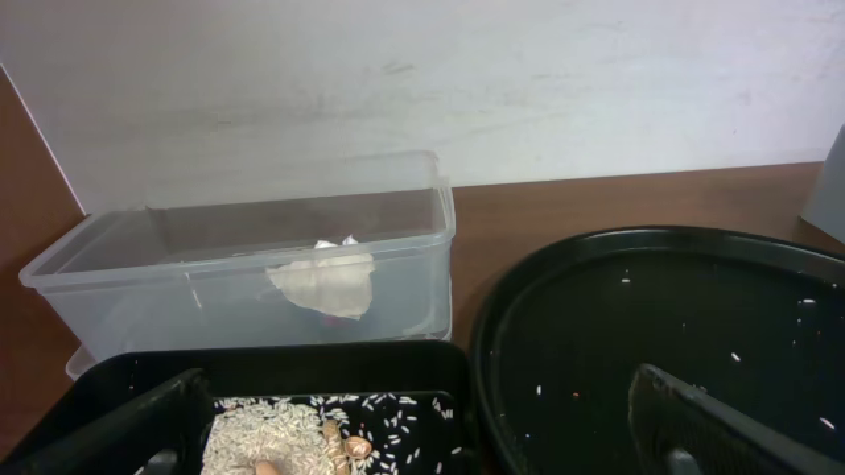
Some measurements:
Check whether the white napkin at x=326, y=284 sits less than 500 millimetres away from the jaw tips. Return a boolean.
True
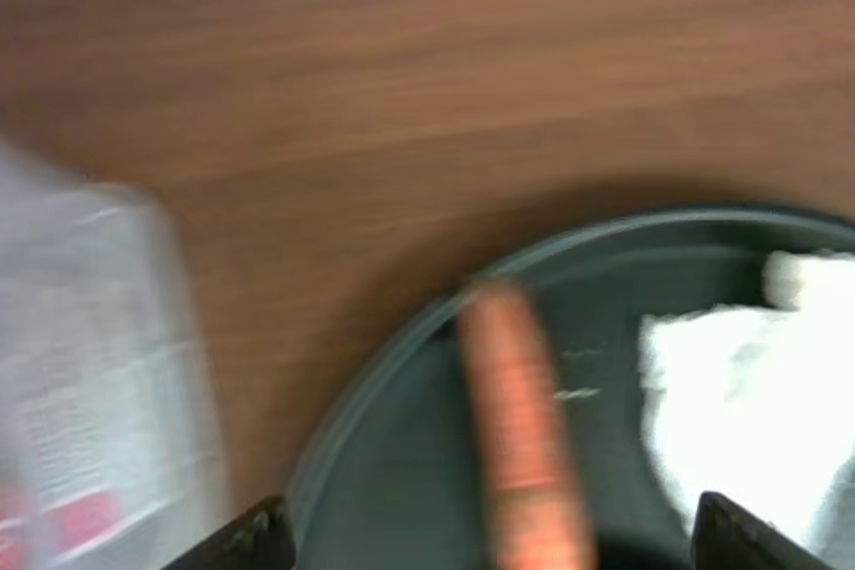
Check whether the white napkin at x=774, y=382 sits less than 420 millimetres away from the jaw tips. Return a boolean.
True
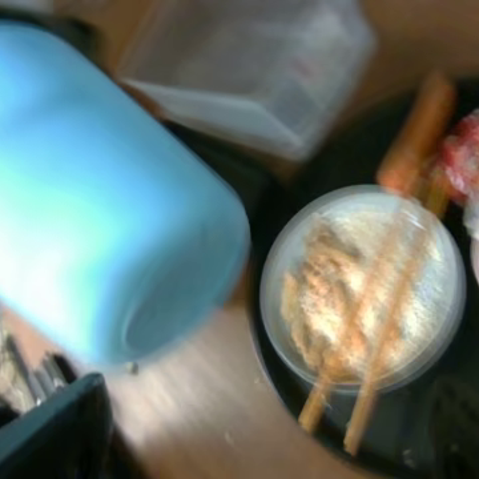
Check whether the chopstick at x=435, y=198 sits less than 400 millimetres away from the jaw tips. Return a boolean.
True
